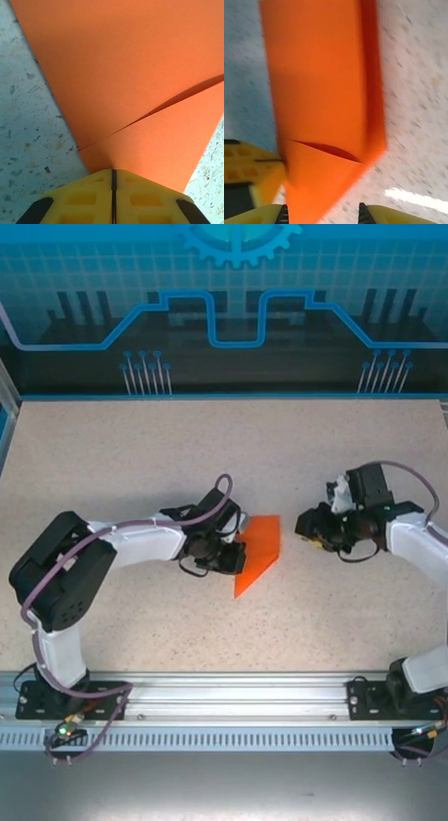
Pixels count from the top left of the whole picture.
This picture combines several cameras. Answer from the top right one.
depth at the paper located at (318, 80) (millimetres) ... 193
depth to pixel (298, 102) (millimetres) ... 211
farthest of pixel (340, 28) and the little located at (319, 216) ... little located at (319, 216)
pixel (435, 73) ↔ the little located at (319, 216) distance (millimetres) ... 128
